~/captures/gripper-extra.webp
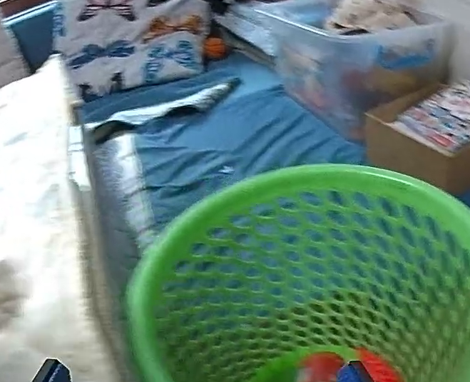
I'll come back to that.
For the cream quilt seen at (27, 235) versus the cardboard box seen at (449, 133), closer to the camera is the cream quilt.
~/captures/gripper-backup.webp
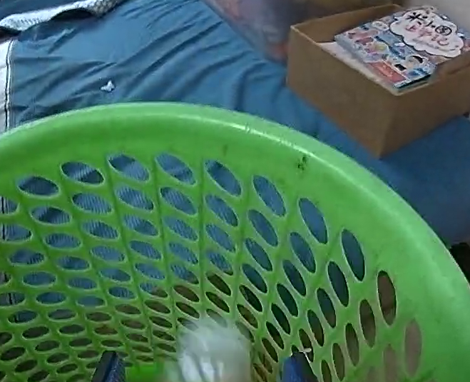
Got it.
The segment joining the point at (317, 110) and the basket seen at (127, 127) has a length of 48.8 cm.
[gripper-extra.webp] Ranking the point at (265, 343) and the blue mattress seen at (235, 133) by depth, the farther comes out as the blue mattress seen at (235, 133).
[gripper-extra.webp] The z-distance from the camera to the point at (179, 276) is 33.8 cm.
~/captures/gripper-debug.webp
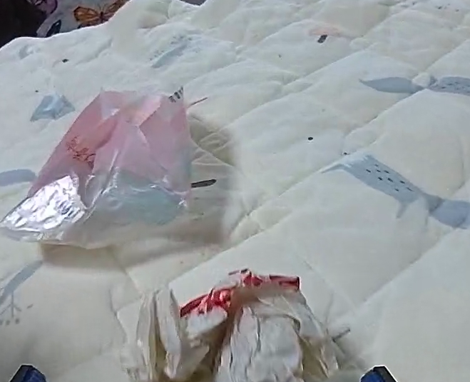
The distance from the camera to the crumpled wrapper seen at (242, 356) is 10.9 cm.
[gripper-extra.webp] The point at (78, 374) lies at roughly 20.4 cm from the camera.
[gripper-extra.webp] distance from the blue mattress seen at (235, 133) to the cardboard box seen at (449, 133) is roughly 49.3 cm
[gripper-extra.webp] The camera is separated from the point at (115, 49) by 150.5 cm.
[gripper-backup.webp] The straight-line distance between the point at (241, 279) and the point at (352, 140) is 41.7 cm.
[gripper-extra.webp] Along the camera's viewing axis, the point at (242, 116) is 112.0 cm out.
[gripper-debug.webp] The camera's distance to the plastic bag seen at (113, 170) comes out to 19.0 cm.
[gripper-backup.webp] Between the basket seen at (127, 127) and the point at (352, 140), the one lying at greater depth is the point at (352, 140).
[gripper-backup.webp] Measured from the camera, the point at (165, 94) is 67.2 cm away.
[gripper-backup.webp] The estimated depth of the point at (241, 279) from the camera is 24.0 cm.
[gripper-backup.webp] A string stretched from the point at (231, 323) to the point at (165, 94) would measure 48.0 cm.
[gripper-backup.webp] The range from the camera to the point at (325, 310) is 20.3 cm.
